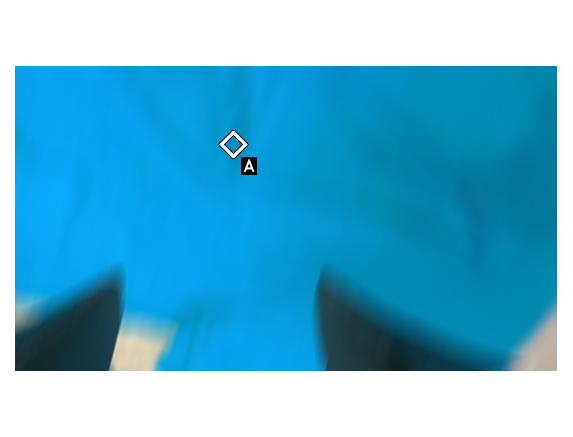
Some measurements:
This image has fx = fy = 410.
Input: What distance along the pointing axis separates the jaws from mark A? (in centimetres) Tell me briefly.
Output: Looks like 12.7 centimeters.
